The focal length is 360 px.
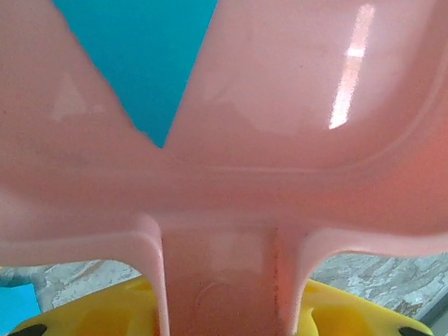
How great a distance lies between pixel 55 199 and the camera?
3.07 inches

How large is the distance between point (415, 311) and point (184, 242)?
7.58 inches

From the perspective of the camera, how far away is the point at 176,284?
6.5 centimetres

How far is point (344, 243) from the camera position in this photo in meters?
0.062

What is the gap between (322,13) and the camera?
90 mm

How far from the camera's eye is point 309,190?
0.298 ft

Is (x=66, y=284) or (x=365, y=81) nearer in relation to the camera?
(x=365, y=81)

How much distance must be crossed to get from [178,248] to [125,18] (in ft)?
0.186

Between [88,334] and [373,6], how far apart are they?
100 millimetres

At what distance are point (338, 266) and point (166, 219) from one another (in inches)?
4.86

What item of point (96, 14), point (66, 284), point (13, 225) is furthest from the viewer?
point (66, 284)

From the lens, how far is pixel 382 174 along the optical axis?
92 millimetres

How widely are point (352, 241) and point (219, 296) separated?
0.026 meters

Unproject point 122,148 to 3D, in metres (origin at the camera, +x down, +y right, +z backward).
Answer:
(-0.005, -0.026, -0.090)

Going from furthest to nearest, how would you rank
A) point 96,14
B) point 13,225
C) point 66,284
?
point 66,284, point 96,14, point 13,225

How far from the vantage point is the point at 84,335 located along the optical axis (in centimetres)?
6.5

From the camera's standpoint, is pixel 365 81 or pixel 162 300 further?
pixel 365 81

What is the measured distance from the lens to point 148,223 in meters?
0.064

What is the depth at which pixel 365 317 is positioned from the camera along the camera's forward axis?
67mm

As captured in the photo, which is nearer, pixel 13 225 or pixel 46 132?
pixel 13 225

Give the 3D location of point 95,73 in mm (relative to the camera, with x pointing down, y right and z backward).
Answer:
(-24, -32, -86)

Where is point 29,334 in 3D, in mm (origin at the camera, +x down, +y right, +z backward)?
(29, -34, -61)
